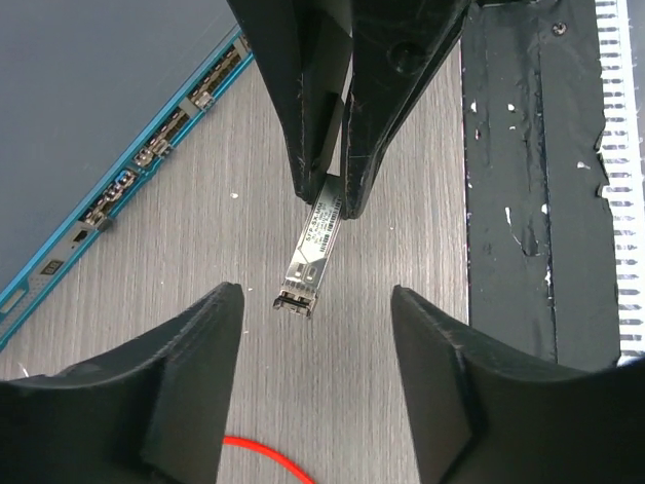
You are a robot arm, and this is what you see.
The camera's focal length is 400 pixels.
camera range to the point at 638,125 (cm): 31
the point at 566,131 z distance from camera (cm): 31
viewer distance to the point at 504,37 (cm): 33
the point at 591,127 / the point at 417,90 distance (cm): 27
dist the point at 638,125 to the point at 566,131 (cm): 5
the point at 504,37 ↔ the point at 33,365 distance (cm): 49
depth at the point at 591,127 (cm): 31
the point at 417,90-the point at 278,148 closer to camera: point at 417,90
